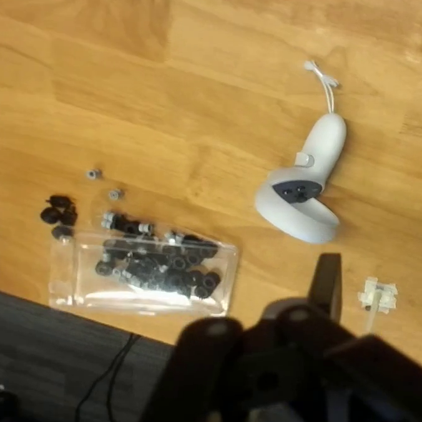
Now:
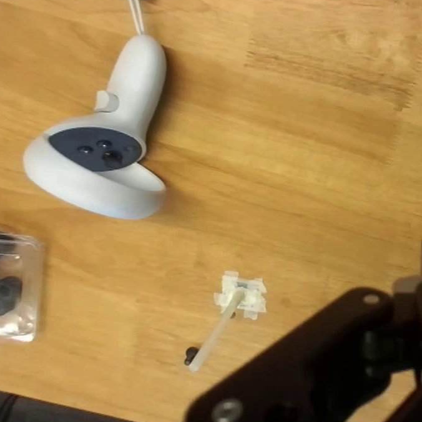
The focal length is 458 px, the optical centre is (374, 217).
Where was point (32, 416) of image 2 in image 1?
[138, 368]
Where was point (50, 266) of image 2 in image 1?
[240, 266]
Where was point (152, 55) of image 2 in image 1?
[339, 128]
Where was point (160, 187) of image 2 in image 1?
[336, 221]
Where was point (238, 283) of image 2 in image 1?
[377, 286]
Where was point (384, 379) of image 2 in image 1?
on the gripper
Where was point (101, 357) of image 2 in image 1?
hidden
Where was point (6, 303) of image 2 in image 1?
[209, 291]
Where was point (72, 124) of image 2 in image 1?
[287, 177]
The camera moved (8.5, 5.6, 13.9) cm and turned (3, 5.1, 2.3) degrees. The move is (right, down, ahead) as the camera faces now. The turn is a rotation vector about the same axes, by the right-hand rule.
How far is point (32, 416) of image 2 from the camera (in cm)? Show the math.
Match in image 1: (138, 368)
Lens distortion: small
Corrected for the turn = (138, 368) rotated by (-3, -5.1, -2.3) degrees = (86, 415)
Parallax in x = 86 - 32 = 54 px
Pixels from centre = 86 - 374 = -288 px
Depth = (focal length * move right - pixels from centre * move ahead) / parallax = (458 * 8.5 - (-288) * 13.9) / 54 = (3893 - (-4003.2)) / 54 = 7896.2 / 54 = 146.2 cm
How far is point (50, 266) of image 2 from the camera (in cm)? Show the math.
Match in image 1: (240, 266)
Lens distortion: small
Corrected for the turn = (240, 266) rotated by (-3, -5.1, -2.3) degrees = (196, 299)
Parallax in x = 196 - 50 = 146 px
Pixels from centre = 196 - 374 = -178 px
Depth = (focal length * move right - pixels from centre * move ahead) / parallax = (458 * 8.5 - (-178) * 13.9) / 146 = (3893 - (-2474.2)) / 146 = 6367.2 / 146 = 43.6 cm
